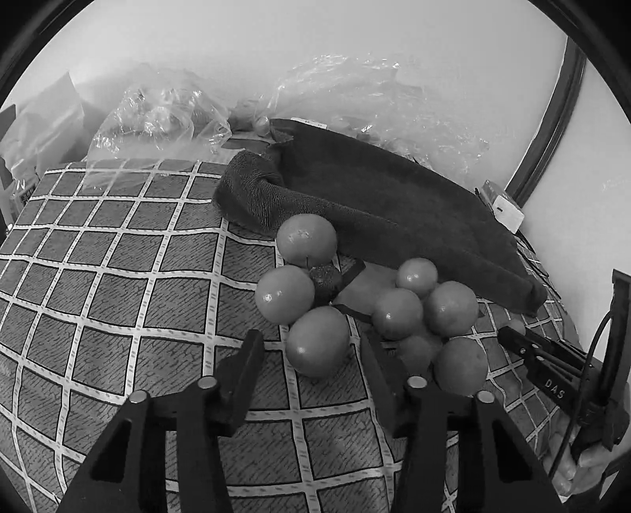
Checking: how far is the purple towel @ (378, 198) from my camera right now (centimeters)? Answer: 26.3 cm.
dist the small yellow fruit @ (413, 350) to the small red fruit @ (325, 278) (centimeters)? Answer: 6.7 cm.
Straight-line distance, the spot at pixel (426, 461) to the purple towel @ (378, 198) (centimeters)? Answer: 26.4 cm.
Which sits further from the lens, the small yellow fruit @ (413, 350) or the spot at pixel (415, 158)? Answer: The spot at pixel (415, 158).
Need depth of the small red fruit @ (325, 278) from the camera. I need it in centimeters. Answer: 14.5 cm.
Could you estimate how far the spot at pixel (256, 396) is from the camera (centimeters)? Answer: 10.3 cm.
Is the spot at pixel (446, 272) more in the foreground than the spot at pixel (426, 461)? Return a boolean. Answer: False
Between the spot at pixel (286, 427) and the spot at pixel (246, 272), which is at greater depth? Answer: The spot at pixel (246, 272).
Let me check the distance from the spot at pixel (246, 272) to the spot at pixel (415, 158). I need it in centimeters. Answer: 34.1 cm.
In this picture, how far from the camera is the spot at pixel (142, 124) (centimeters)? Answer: 18.8 cm.
